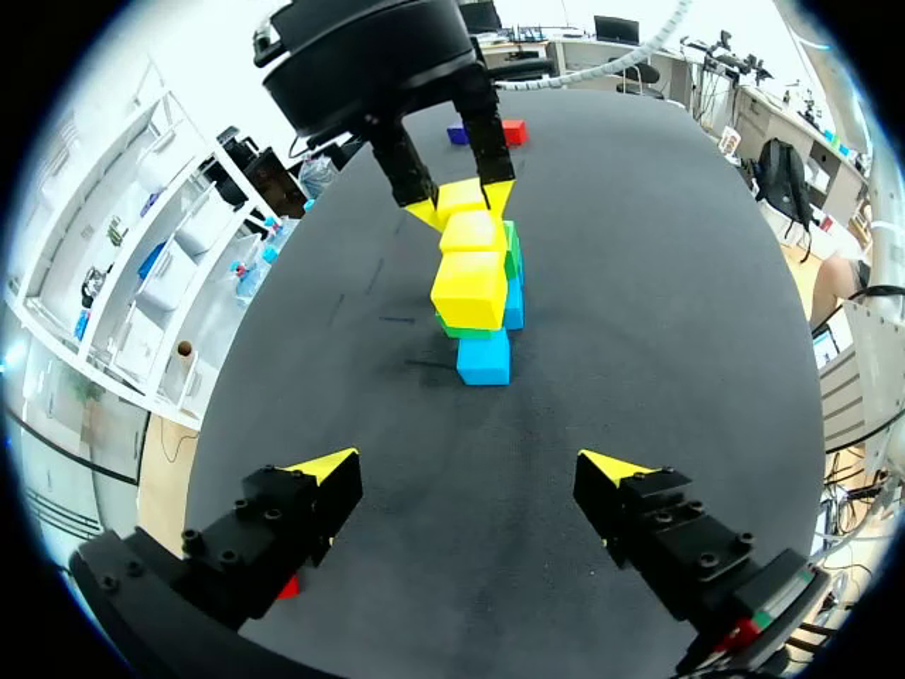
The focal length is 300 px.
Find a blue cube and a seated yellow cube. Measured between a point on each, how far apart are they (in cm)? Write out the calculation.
Blue cube: pixel (482, 364), depth ~ 18.4 cm
Seated yellow cube: pixel (460, 197), depth ~ 17.4 cm
Offset in the image plane ~ 10.7 cm
Depth offset = 18.4 - 17.4 = 1.0 cm
Total distance = sqrt(offset in the image plane**2 + depth offset**2) = sqrt(10.7**2 + 1.0**2) = 10.7 cm
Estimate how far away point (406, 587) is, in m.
0.153
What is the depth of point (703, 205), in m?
0.237
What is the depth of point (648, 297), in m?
0.208
